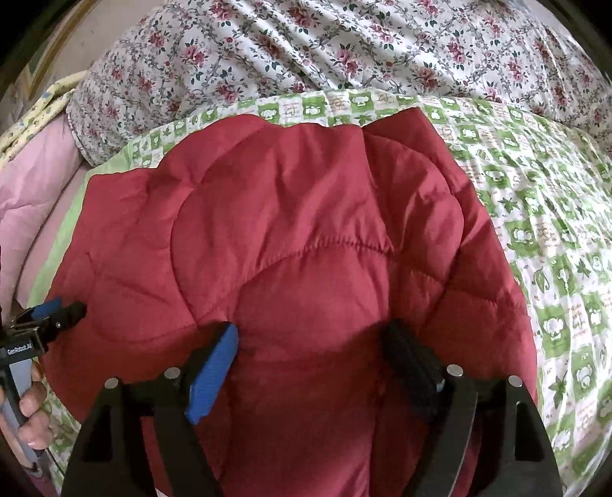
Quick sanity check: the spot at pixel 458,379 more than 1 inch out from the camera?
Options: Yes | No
Yes

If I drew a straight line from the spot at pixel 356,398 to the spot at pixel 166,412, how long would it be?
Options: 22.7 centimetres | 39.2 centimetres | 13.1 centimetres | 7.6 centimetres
7.6 centimetres

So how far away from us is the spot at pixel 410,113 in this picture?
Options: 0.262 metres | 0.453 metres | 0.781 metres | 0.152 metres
0.152 metres

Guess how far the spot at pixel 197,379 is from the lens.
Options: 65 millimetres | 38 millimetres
65 millimetres

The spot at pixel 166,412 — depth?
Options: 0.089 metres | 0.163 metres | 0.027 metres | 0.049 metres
0.049 metres

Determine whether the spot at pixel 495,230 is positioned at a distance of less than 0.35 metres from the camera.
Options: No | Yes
Yes

